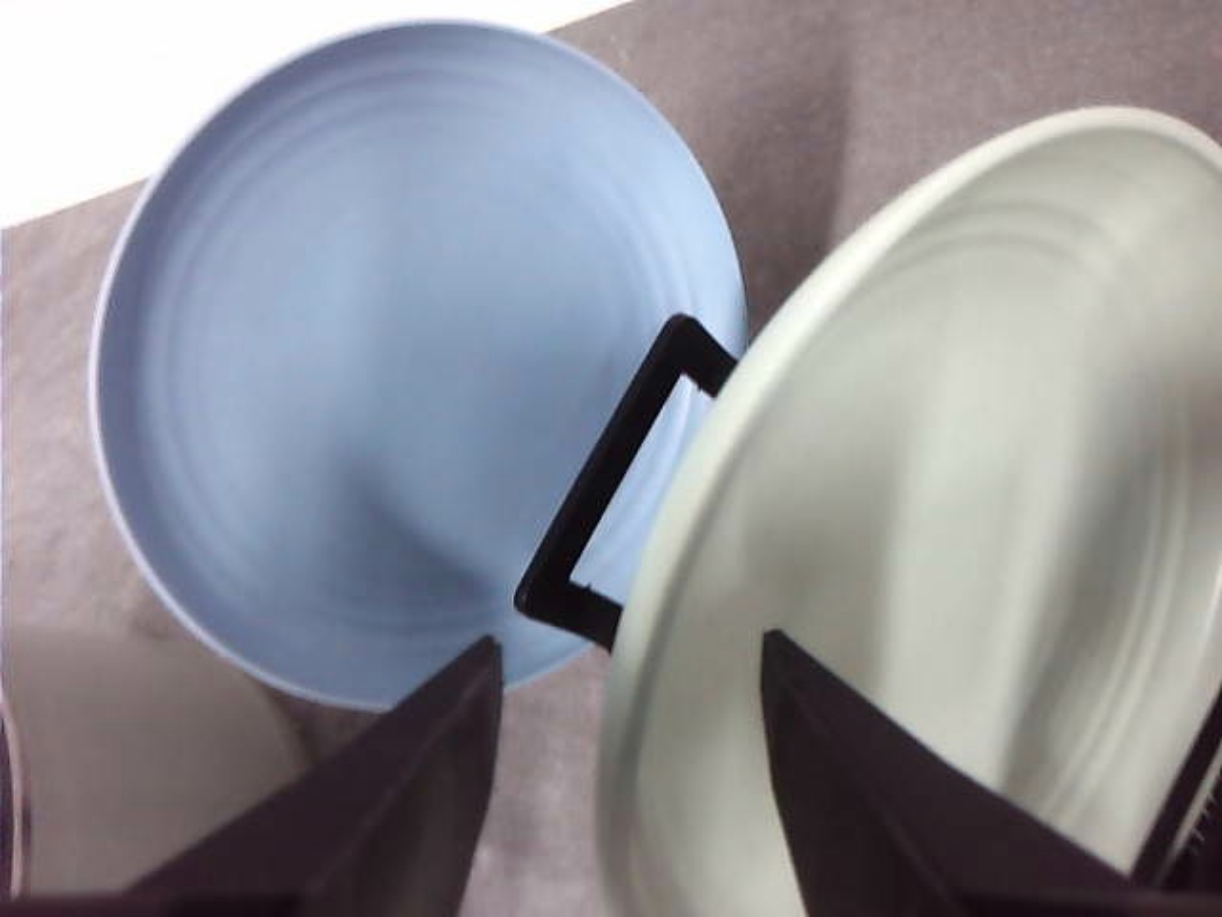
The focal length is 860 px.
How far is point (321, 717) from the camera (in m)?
0.38
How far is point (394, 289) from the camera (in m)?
0.26
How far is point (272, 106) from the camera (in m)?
0.21
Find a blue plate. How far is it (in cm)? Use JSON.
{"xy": [392, 287], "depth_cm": 25.5}
